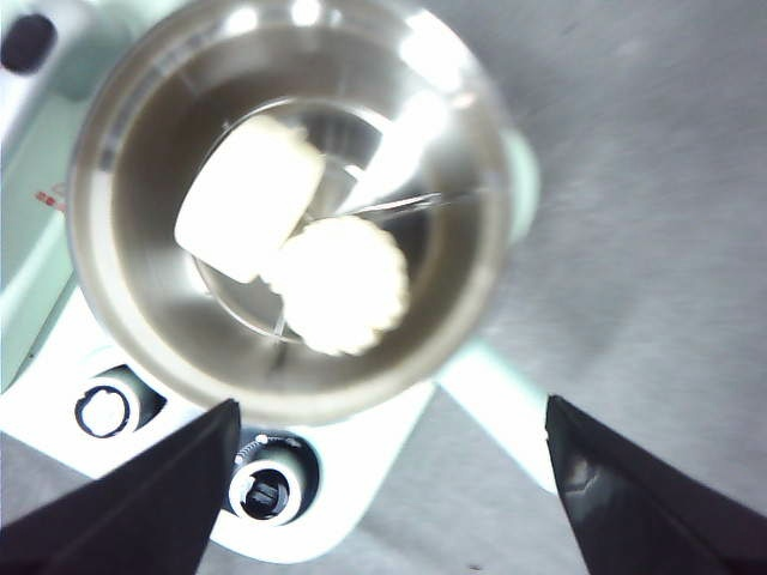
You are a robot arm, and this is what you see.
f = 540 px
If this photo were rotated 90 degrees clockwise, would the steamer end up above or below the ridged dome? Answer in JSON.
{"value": "above"}

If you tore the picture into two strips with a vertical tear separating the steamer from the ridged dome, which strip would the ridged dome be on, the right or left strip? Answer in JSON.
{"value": "right"}

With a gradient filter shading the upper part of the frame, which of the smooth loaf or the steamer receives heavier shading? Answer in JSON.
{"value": "the smooth loaf"}

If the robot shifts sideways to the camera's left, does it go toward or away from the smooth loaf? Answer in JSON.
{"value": "toward"}

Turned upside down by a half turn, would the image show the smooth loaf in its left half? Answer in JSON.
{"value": "no"}

